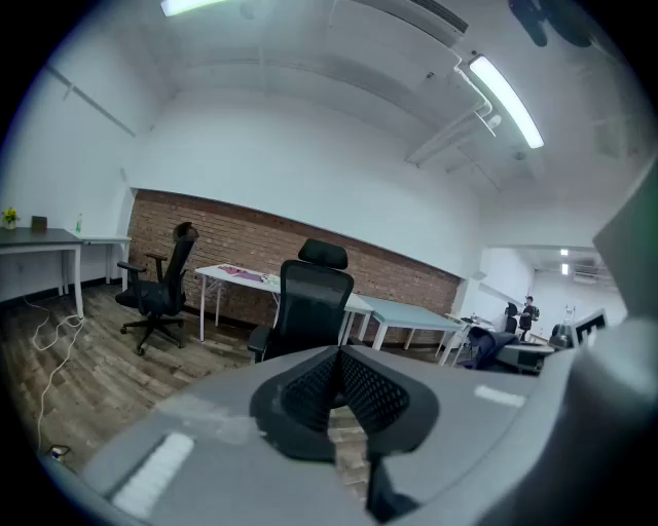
What distance is the surface at (422,168) from the camera at?
A) 0.7 meters B) 1.2 meters C) 1.8 meters D) 2.9 meters
C

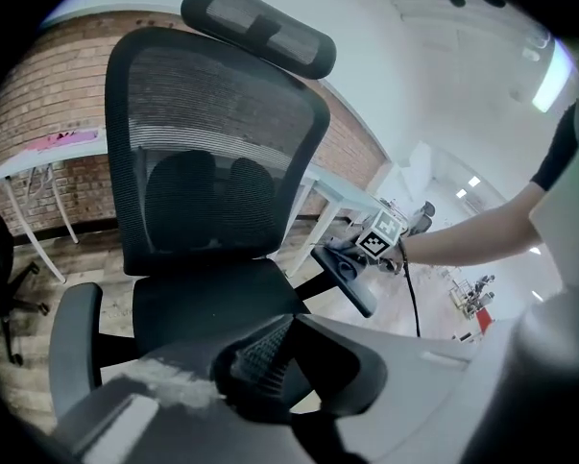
What distance is the surface at (170,187) from the camera at?
A) 0.2 meters B) 0.1 meters
A

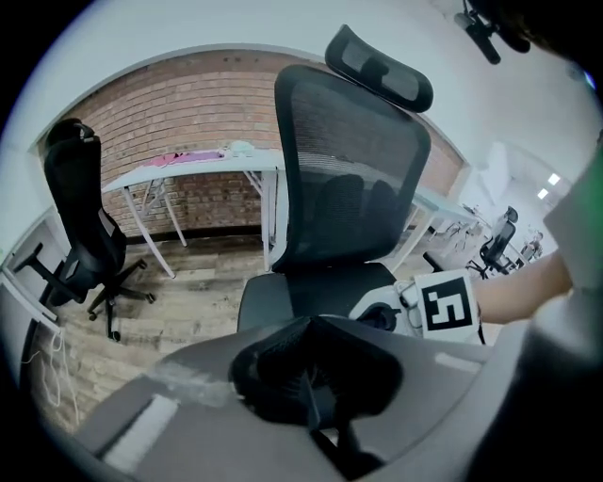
What distance is the surface at (417,213) from the camera at?
A) 1.1 meters B) 1.8 meters
B

